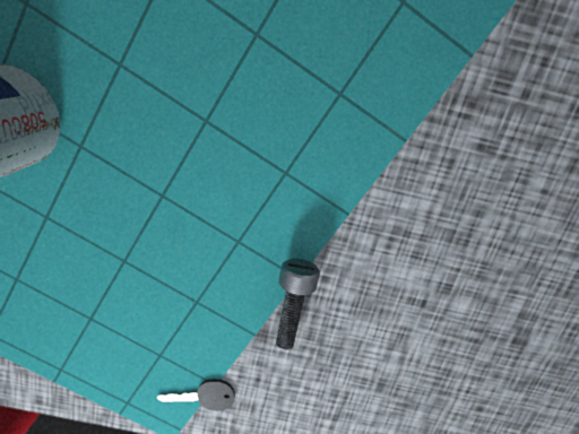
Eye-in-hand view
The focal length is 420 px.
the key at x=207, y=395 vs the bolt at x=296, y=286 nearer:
The bolt
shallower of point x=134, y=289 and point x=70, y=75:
Point x=70, y=75
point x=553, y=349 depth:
11 inches
